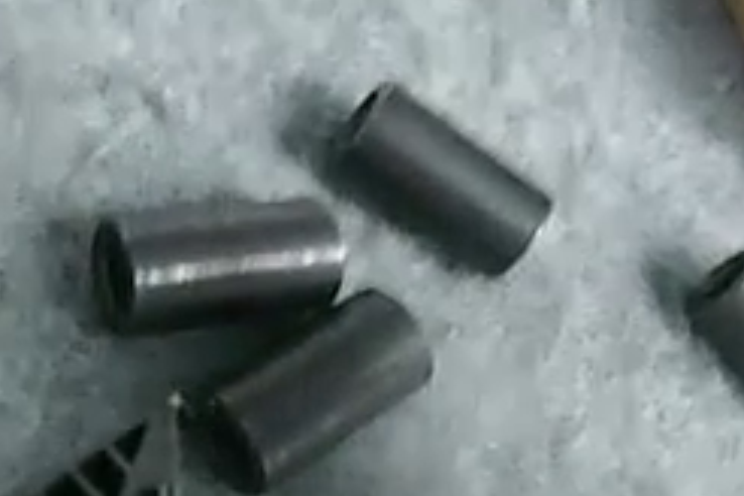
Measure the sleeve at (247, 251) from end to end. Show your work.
True span ≈ 3.7 cm
Endpoints: (92, 282), (339, 234)
Span in pixels = sqrt((339 - 92)^2 + (282 - 234)^2) = 252 px
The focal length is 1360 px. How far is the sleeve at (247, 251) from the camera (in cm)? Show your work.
Depth = focal length * true span / span in pixels = 1360 * 3.7 / 252 = 20.0 cm
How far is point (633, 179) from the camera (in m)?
0.25
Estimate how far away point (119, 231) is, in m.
0.19
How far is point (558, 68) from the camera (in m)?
0.26
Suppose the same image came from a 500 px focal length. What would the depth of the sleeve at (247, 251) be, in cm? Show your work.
Depth = focal length * true span / span in pixels = 500 * 3.7 / 252 = 7.3 cm
